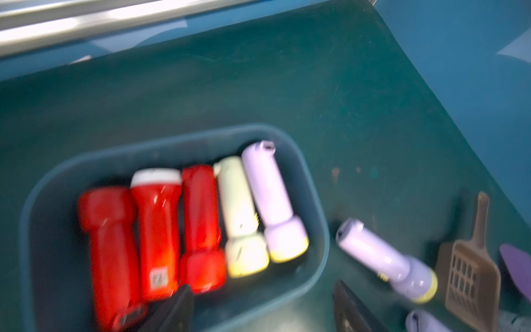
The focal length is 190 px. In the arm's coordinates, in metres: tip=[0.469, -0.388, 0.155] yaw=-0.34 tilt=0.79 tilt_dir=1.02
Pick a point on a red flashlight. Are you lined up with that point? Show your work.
Red flashlight: at (106, 205)
Where the gripper would land if it went straight down: (242, 257)
Error right in the picture ≈ -0.128 m
Error up in the picture ≈ 0.044 m
Picture right, in the arm's axes = (cos(yaw), sin(yaw)) = (cos(-0.34), sin(-0.34)) = (0.943, -0.333)
Picture up, in the arm's axes = (-sin(yaw), cos(yaw)) = (0.333, 0.943)
Move = error right × picture right + error up × picture up = -0.128 × (0.943, -0.333) + 0.044 × (0.333, 0.943) = (-0.106, 0.084) m
Target = tip + move = (0.469, -0.388) + (-0.106, 0.084) = (0.363, -0.304) m
Distance to move = √((-0.106)² + 0.084²) = 0.135 m
Lined up (within 0.02 m)? 0.135 ≥ 0.02, so no
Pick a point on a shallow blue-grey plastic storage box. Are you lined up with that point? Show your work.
Shallow blue-grey plastic storage box: at (54, 243)
Where the gripper would land if it went straight down: (242, 257)
Error right in the picture ≈ -0.157 m
Error up in the picture ≈ 0.013 m
Picture right, in the arm's axes = (cos(yaw), sin(yaw)) = (cos(-0.34), sin(-0.34)) = (0.943, -0.333)
Picture up, in the arm's axes = (-sin(yaw), cos(yaw)) = (0.333, 0.943)
Move = error right × picture right + error up × picture up = -0.157 × (0.943, -0.333) + 0.013 × (0.333, 0.943) = (-0.144, 0.065) m
Target = tip + move = (0.469, -0.388) + (-0.144, 0.065) = (0.325, -0.323) m
Distance to move = √((-0.144)² + 0.065²) = 0.158 m
Lined up (within 0.02 m)? 0.158 ≥ 0.02, so no
